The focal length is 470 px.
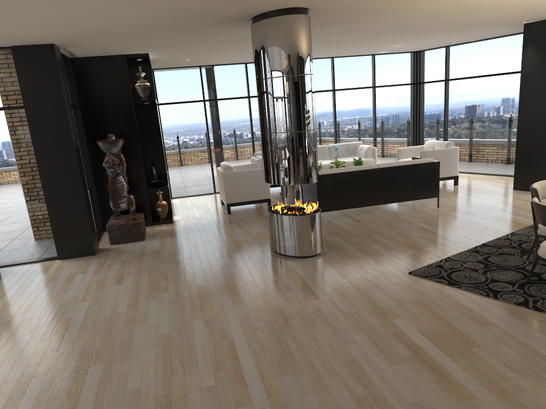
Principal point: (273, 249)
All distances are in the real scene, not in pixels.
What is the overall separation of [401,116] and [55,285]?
8837 millimetres

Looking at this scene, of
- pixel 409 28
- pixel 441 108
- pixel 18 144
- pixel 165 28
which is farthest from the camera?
pixel 441 108

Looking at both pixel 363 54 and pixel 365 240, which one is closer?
pixel 365 240

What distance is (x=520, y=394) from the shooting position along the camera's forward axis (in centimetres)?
282

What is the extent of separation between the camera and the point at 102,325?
4.28 m

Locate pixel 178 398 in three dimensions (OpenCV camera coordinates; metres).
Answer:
(-0.62, 0.97, 3.07)

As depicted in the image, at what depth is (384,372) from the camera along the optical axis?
317 cm

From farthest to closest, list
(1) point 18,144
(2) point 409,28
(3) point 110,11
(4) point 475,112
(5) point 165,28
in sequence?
(4) point 475,112
(2) point 409,28
(1) point 18,144
(5) point 165,28
(3) point 110,11

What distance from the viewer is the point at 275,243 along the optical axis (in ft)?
19.2

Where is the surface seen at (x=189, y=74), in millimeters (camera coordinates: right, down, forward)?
(-1771, -3723, 9987)

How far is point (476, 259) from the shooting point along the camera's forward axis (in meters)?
5.09

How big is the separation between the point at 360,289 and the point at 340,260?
0.92m

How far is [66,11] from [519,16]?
243 inches

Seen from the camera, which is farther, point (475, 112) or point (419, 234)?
point (475, 112)

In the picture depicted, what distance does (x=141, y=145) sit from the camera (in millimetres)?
7915

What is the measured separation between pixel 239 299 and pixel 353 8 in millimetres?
3428

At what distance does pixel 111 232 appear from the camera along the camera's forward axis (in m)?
6.98

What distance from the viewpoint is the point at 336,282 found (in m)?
4.82

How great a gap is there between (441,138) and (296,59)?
6985 mm

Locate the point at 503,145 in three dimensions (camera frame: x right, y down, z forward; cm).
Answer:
(477, -215, 974)

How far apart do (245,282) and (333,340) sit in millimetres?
1615

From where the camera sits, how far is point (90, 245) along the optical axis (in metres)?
6.51

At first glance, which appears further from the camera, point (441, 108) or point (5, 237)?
point (441, 108)
